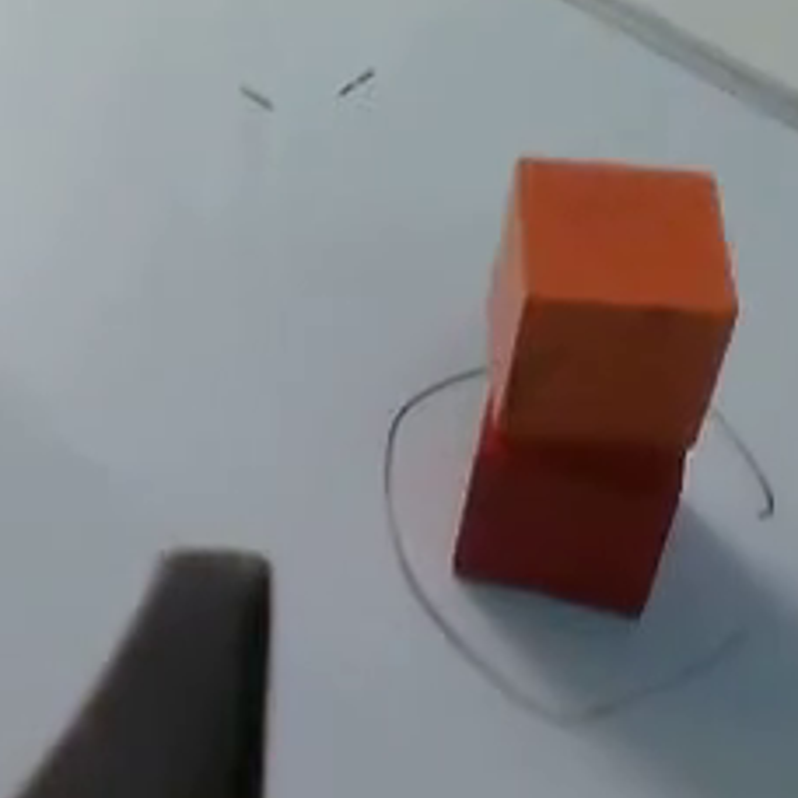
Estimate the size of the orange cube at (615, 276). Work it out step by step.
True size ≈ 6.6 cm
Opposite edges: (603, 445), (623, 166)
Size in the image = √((623 − 603)² + (445 − 166)²) = 280 px
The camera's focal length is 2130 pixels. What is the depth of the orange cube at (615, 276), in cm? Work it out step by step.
Depth = focal length × true size ÷ size in the image = 2130 × 6.6 ÷ 280 = 50.2 cm
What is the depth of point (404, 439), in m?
0.572
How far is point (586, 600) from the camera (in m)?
0.534
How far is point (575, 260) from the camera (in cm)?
48.1
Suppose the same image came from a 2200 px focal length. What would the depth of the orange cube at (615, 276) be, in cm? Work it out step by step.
Depth = focal length × true size ÷ size in the image = 2200 × 6.6 ÷ 280 = 51.9 cm
